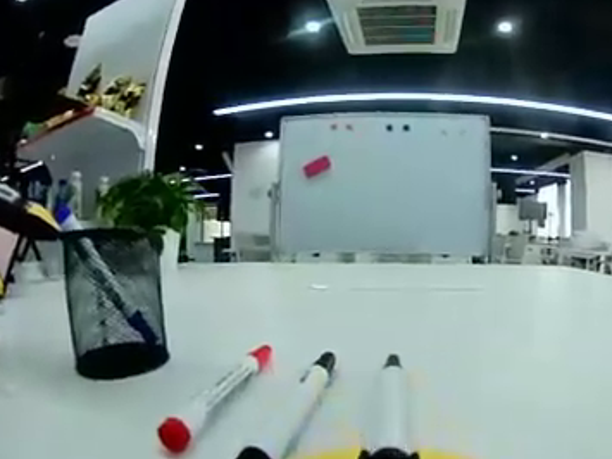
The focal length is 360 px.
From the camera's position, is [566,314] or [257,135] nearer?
[566,314]

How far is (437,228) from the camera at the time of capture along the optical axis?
54.59 inches

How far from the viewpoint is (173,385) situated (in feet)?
0.674

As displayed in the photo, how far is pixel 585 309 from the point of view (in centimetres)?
35.1

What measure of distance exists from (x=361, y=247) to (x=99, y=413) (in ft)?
4.445

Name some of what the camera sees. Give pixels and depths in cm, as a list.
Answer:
- counter (600,380): 15.2 cm
- whiteboard (383,185): 144.5 cm

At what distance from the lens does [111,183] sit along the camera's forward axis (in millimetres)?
1339

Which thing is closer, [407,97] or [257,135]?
[407,97]

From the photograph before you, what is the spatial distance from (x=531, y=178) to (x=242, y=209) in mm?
4759

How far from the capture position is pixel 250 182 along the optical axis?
5460mm

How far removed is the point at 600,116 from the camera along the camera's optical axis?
3.485 meters

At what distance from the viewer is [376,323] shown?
359mm

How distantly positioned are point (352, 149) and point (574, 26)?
2.893 metres

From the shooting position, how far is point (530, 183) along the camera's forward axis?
5.281 m

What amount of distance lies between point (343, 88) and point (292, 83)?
0.659 m

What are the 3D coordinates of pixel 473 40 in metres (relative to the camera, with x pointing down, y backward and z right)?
(-2.001, -3.080, 1.552)

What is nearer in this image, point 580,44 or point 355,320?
point 355,320

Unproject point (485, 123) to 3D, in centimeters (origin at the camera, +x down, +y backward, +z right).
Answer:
(-46.0, -132.6, 70.8)
